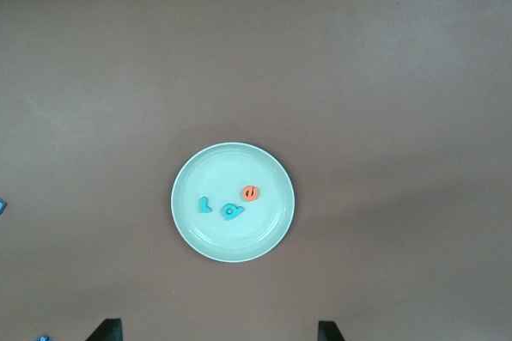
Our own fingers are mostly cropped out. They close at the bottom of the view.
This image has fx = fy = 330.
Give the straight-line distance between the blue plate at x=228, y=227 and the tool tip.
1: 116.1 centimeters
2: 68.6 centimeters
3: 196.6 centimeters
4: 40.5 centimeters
4: 40.5 centimeters
